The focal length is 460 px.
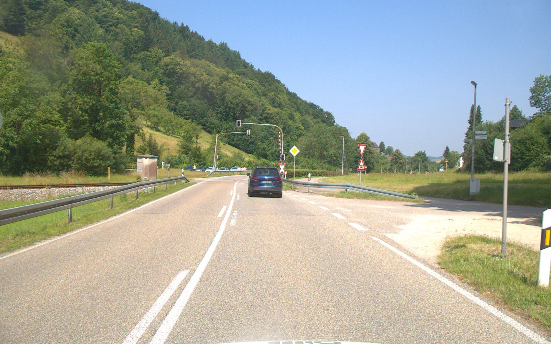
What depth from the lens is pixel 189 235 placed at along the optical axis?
10.7 metres

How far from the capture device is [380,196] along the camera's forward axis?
25716 millimetres

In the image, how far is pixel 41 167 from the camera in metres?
52.6

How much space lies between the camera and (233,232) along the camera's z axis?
11.2 metres

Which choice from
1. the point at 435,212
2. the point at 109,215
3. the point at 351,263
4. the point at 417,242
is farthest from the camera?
the point at 435,212

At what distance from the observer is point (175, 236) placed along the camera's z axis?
1059 centimetres

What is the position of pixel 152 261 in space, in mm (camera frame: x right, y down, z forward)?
(-2104, 1454, 7669)

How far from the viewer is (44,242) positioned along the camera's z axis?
9.76 metres

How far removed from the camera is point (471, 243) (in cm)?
983

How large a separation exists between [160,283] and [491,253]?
5.54 m

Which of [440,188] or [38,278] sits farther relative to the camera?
[440,188]

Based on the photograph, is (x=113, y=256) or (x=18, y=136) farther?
(x=18, y=136)

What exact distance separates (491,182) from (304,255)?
83.5 feet

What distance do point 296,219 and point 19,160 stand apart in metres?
47.5

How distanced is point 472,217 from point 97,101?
63597 mm

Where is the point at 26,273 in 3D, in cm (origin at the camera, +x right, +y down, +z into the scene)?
(-380, 149, 695)

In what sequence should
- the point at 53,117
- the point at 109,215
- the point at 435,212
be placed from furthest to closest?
the point at 53,117 → the point at 435,212 → the point at 109,215

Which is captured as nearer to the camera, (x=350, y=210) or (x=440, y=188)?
(x=350, y=210)

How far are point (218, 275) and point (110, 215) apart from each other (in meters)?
8.93

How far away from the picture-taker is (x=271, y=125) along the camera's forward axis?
48.6 m

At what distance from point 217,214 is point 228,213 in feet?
1.96

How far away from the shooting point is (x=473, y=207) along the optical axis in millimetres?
20244

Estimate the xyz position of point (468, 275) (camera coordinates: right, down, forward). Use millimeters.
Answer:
(2726, 1468, 6691)
